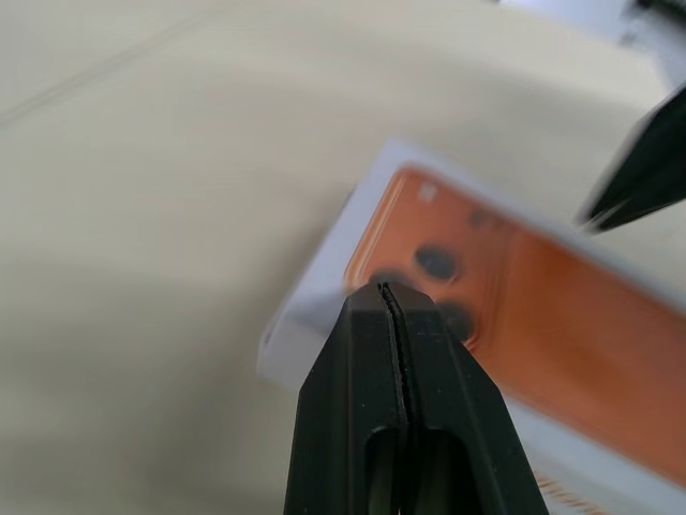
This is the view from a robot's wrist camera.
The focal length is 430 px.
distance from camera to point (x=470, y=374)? Approx. 65 mm.
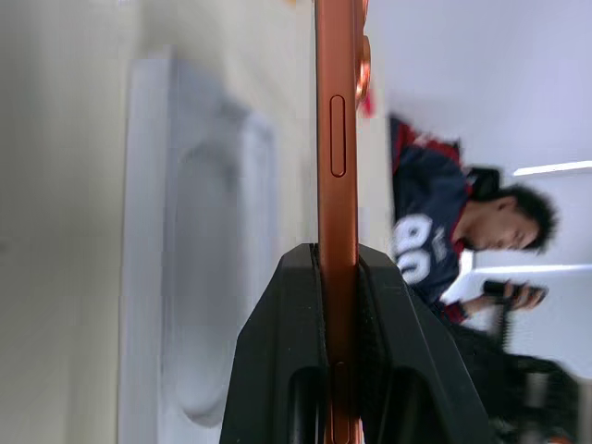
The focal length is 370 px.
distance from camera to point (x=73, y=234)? Approx. 125 mm.
